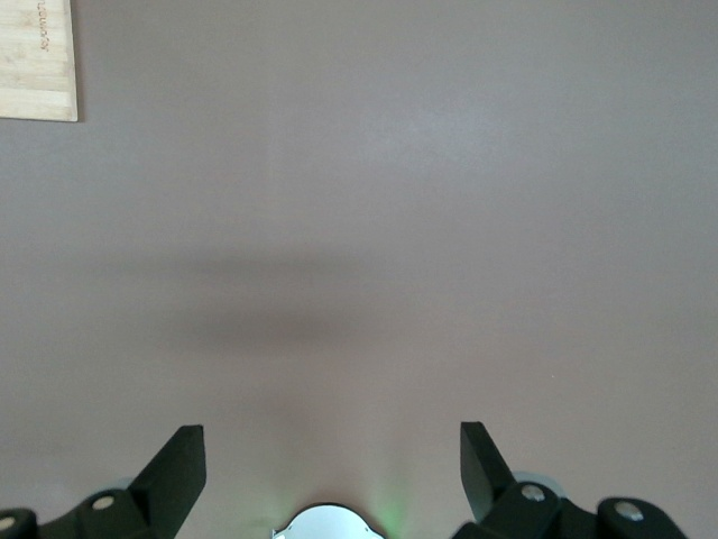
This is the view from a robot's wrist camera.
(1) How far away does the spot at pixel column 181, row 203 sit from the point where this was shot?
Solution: approximately 61.2 centimeters
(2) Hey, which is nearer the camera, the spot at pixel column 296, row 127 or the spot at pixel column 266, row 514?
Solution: the spot at pixel column 296, row 127
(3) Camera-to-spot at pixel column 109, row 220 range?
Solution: approximately 61.7 centimeters
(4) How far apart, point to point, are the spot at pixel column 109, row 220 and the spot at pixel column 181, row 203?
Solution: approximately 10.9 centimeters
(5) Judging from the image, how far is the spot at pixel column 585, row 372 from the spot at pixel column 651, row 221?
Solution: approximately 23.9 centimeters
